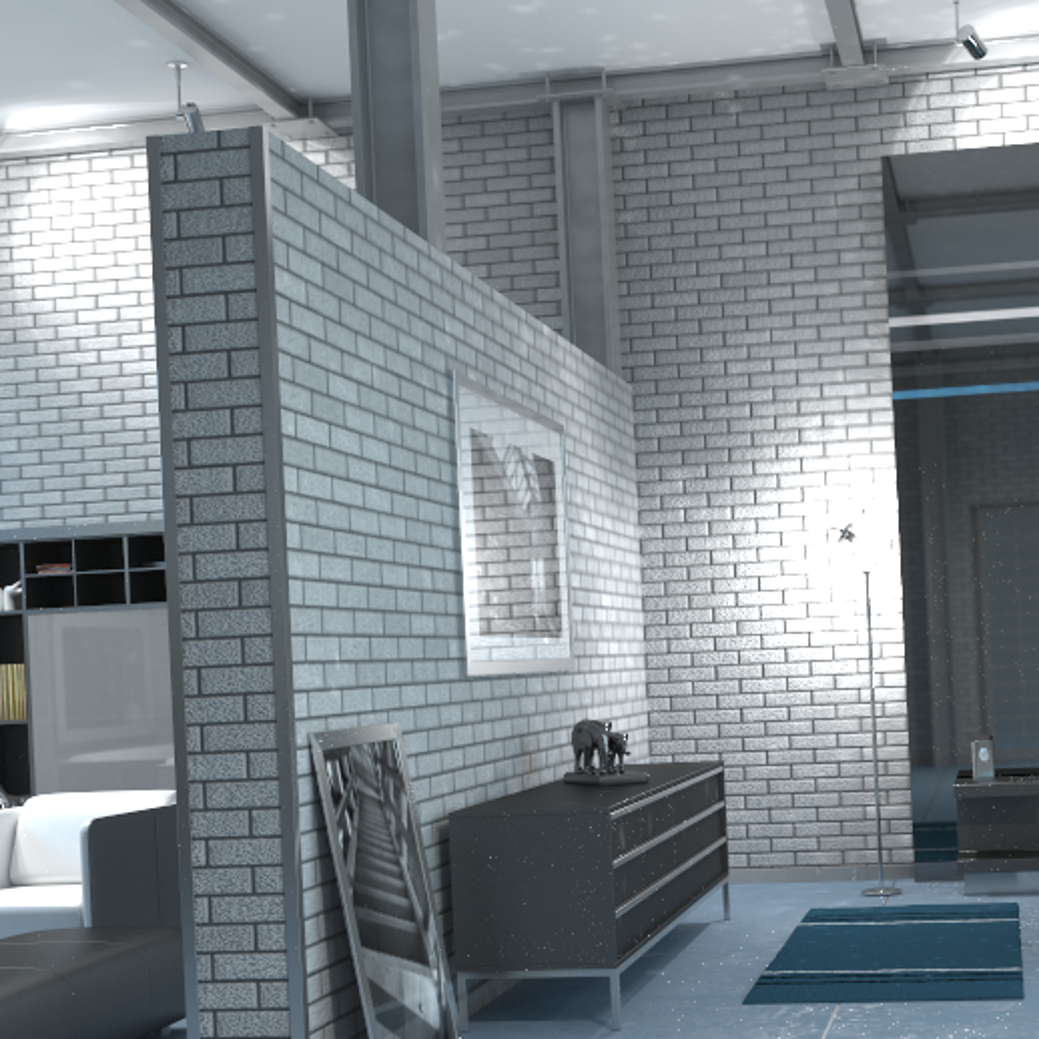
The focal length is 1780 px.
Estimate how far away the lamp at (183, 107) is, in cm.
830.7
